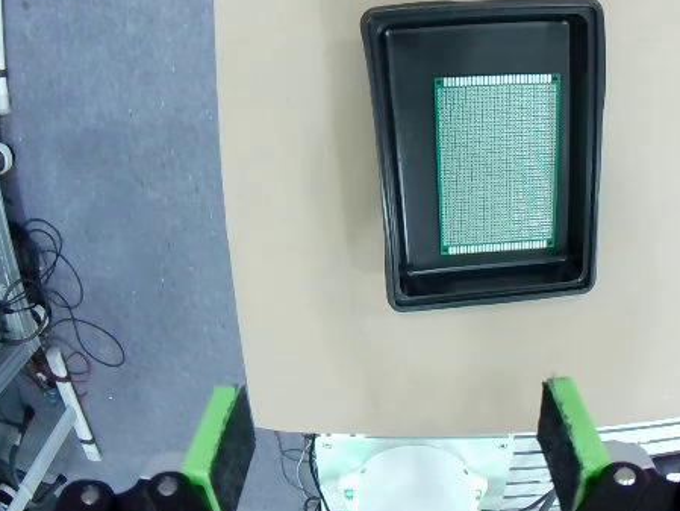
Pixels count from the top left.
| the green board located at (x=497, y=120) aperture needed (meters) | 0.080 |
| lens-to-green board located at (x=497, y=120) distance (meters) | 0.338 |
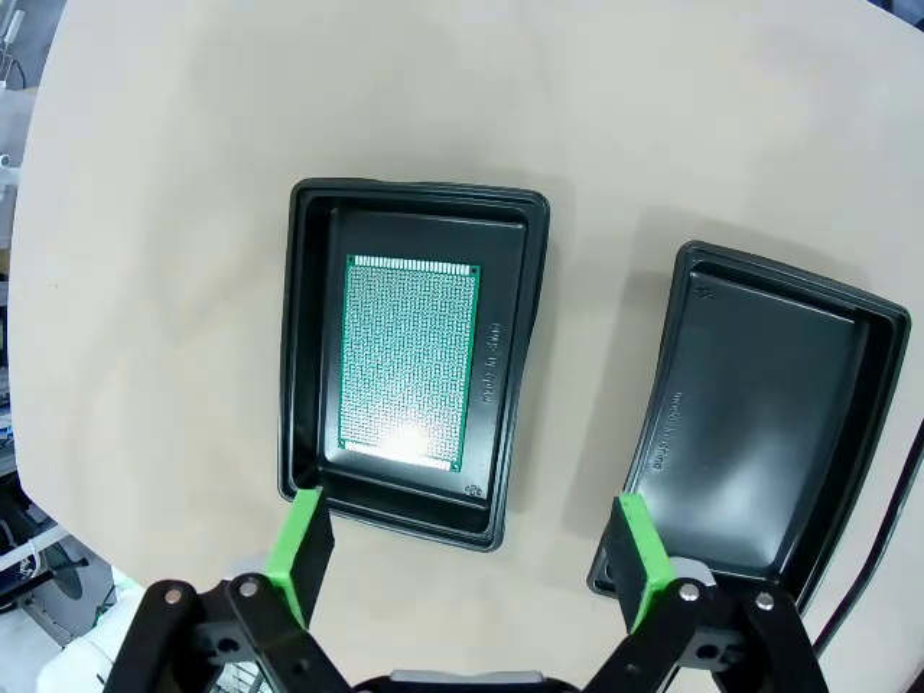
| lens-to-tray located at (x=781, y=357) distance (meters) | 0.242 |
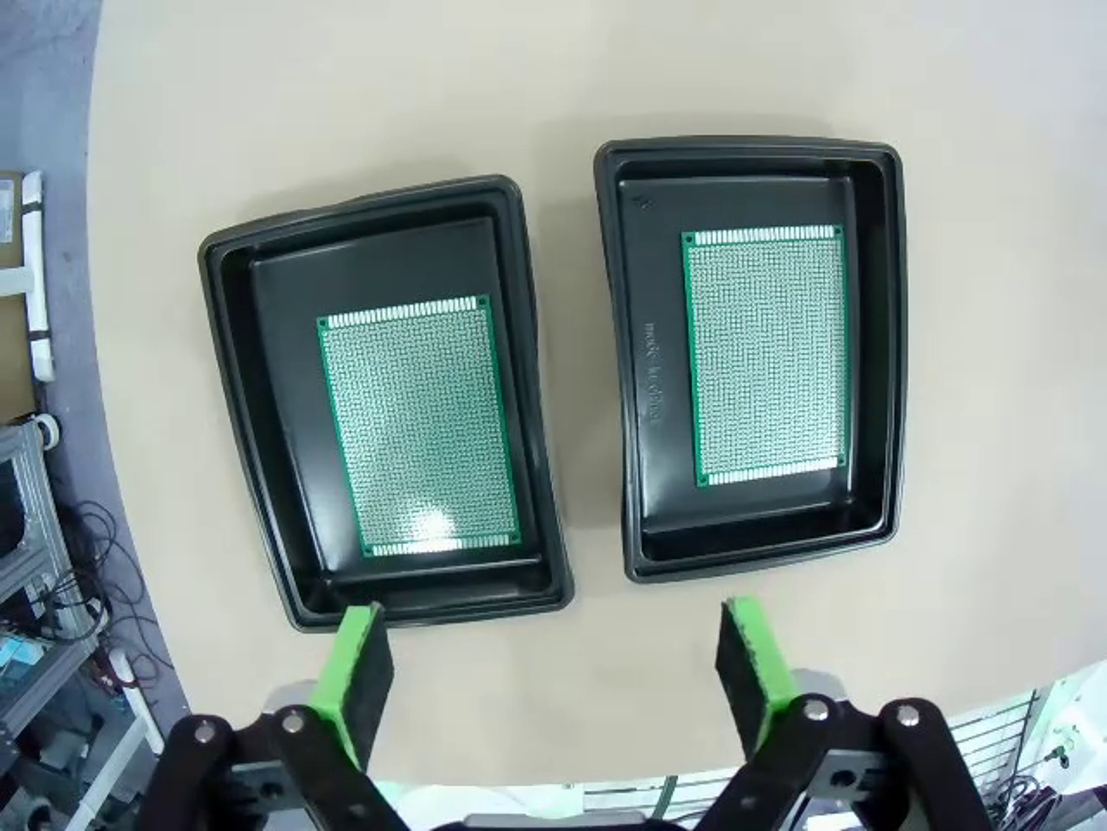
| lens-to-thin green board located at (x=412, y=371) distance (meters) | 0.276 |
